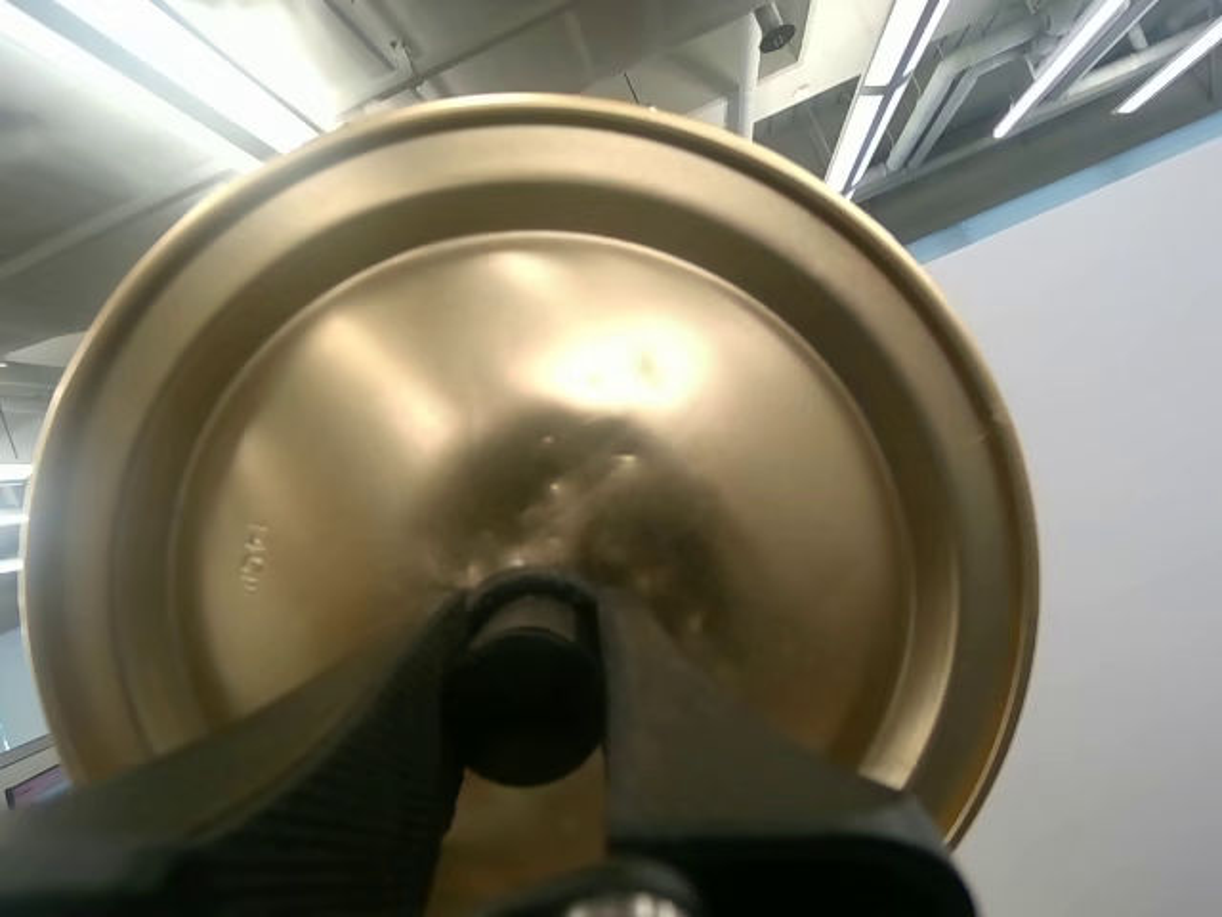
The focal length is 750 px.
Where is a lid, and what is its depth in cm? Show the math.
Location: (485, 335)
Endpoints: (52, 420), (1025, 484)
Apparent size = √((1025 − 52)² + (484 − 420)²) = 975 px
Physical size ≈ 16.9 cm
Distance = focal length × physical size ÷ apparent size = 750 × 16.9 ÷ 975 = 13.0 cm
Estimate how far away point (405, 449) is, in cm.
13.3
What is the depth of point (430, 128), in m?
0.127
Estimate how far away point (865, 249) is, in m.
0.127
